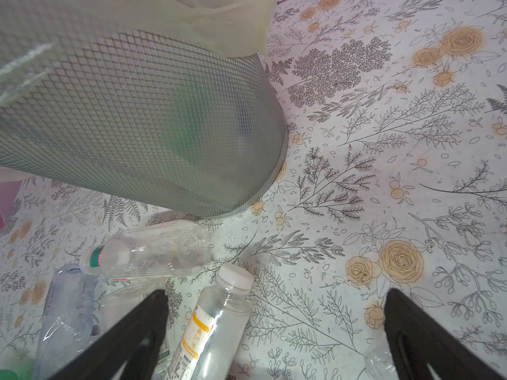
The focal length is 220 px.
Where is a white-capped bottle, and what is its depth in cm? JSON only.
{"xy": [205, 351], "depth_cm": 21.5}
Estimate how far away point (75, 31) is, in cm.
9.8
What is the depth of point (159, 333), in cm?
9.0
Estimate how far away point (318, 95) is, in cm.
33.6
